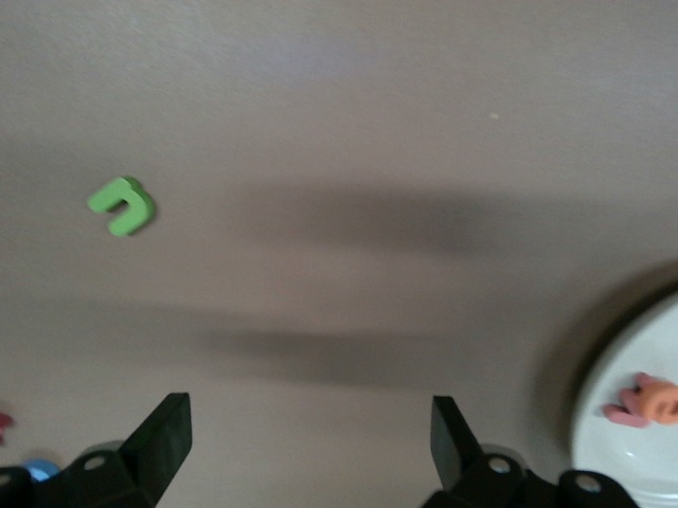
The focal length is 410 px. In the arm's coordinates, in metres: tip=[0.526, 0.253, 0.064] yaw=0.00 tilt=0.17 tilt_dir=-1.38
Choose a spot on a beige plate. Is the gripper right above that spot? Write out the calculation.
Beige plate: pixel (620, 453)
Going straight down, the gripper lands at: (316, 325)
Offset right in the image: about 0.195 m
Offset up in the image: about -0.097 m
Image right, in the arm's axes = (cos(yaw), sin(yaw)) = (cos(0.00), sin(0.00)) = (1.000, 0.000)
Image up, in the arm's axes = (-sin(yaw), cos(yaw)) = (0.000, 1.000)
Move = offset right * image right + offset up * image up = 0.195 * (1.000, 0.000) + (-0.097) * (0.000, 1.000) = (0.195, -0.097) m
Target = tip + move = (0.526, 0.253) + (0.195, -0.097) = (0.721, 0.156) m
Distance to move = sqrt(0.195^2 + (-0.097)^2) = 0.218 m
Lined up (within 0.02 m)? 0.218 >= 0.02, so no
